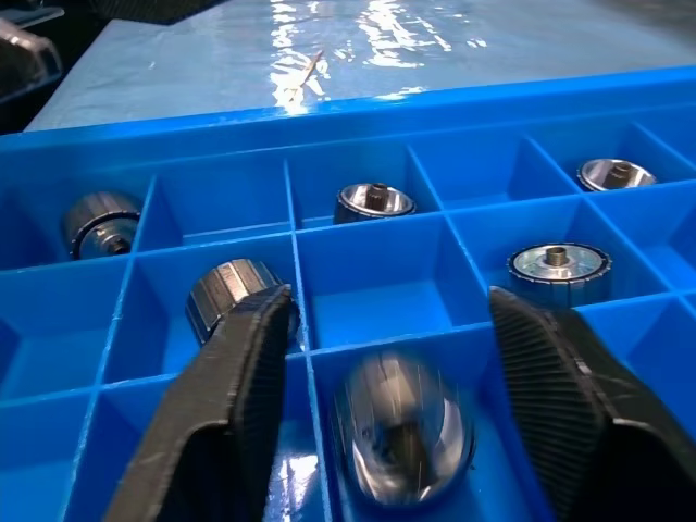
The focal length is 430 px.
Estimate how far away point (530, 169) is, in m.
0.19
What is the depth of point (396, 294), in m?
0.17
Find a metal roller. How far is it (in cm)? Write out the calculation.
Pixel: (404, 440)
Edges: (377, 355), (425, 499)
Span in pixels = √((425 - 377)² + (499 - 355)²) = 152 px
Actual span ≈ 3.7 cm
Distance from the camera = focal length · actual span / span in pixels = 430 · 3.7 / 152 = 10.5 cm
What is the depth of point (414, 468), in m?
0.10
